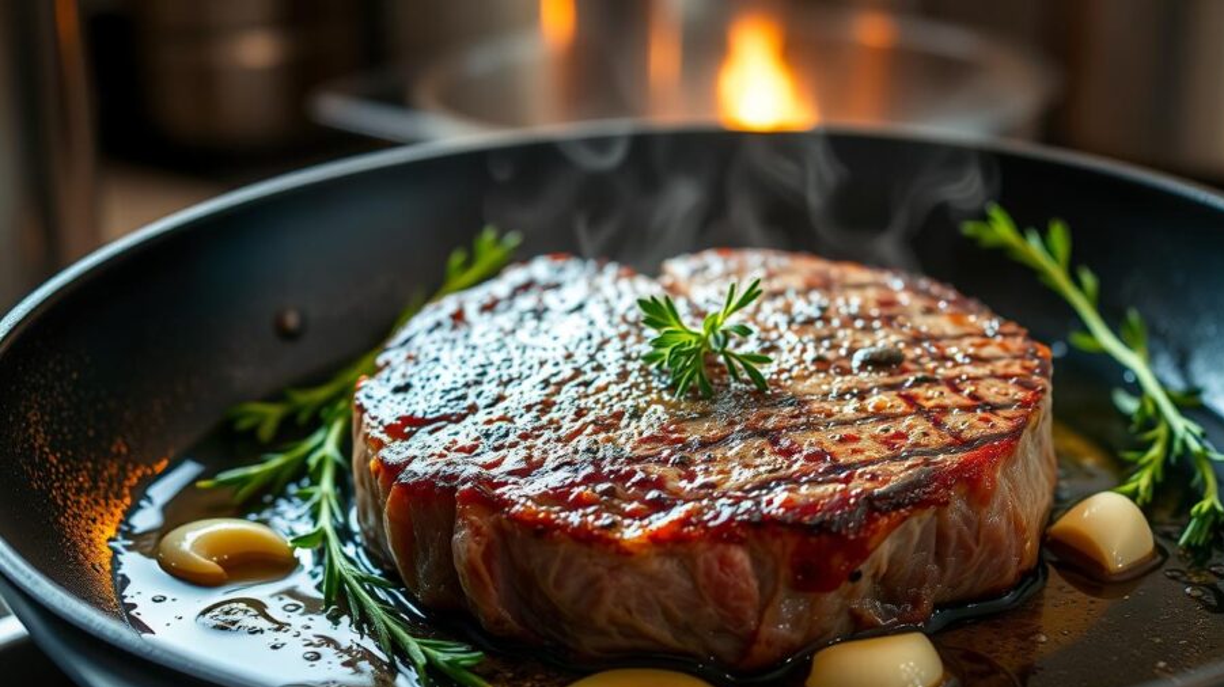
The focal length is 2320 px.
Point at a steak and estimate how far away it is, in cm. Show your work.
Location: (704, 484)
Opposite edges: (353, 466), (1049, 455)
Apparent size = sqrt((1049 - 353)**2 + (466 - 455)**2) = 696 px
Real size ~ 12.5 cm
Depth = focal length * real size / apparent size = 2320 * 12.5 / 696 = 41.7 cm
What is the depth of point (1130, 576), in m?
0.433
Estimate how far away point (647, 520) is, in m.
0.397
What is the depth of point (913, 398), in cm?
43.5
